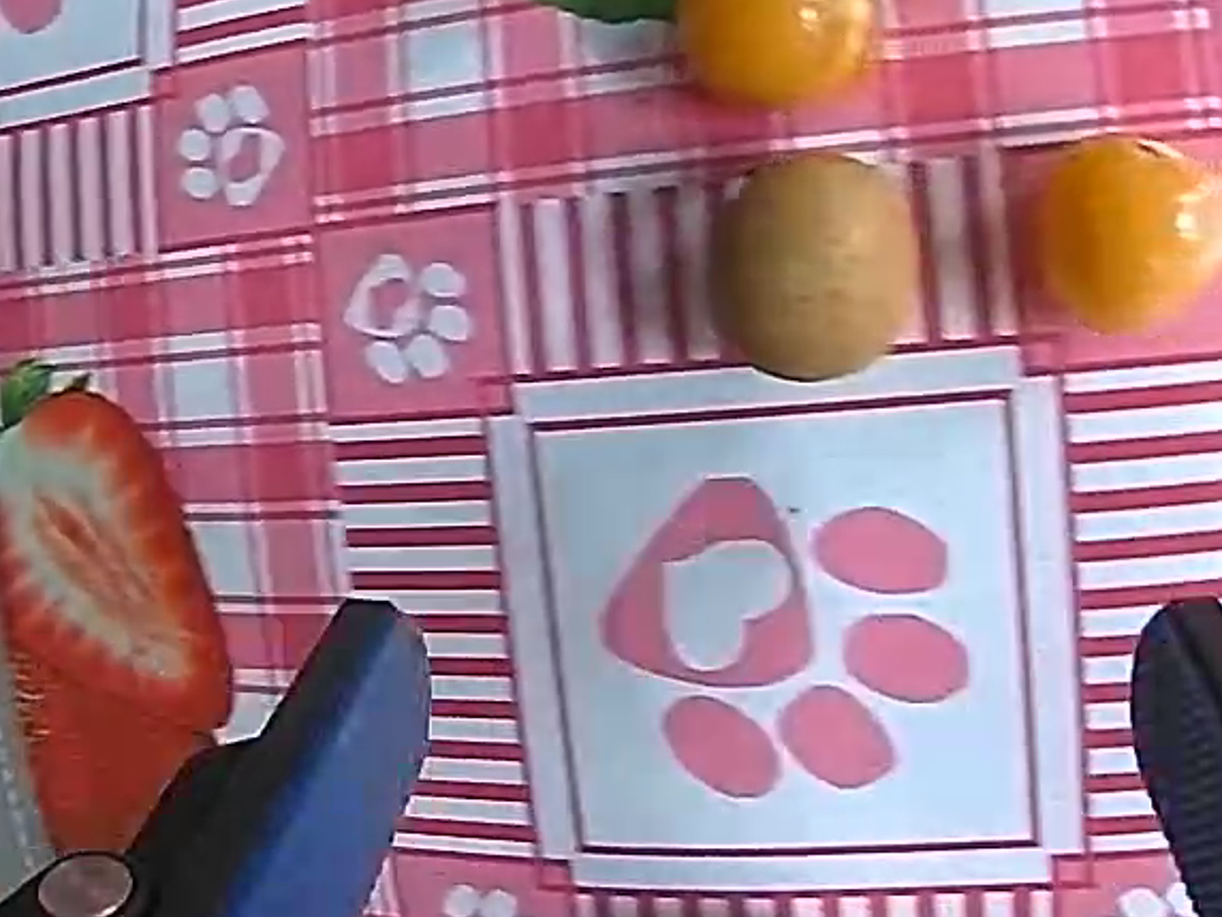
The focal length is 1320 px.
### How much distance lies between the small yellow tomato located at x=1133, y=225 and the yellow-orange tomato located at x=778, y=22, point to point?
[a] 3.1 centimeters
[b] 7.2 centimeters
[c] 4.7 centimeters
[c]

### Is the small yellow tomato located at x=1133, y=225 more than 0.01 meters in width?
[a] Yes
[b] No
[a]

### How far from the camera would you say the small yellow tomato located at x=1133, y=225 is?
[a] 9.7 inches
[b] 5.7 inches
[b]

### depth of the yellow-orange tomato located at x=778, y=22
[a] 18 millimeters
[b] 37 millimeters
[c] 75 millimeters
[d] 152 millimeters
[d]

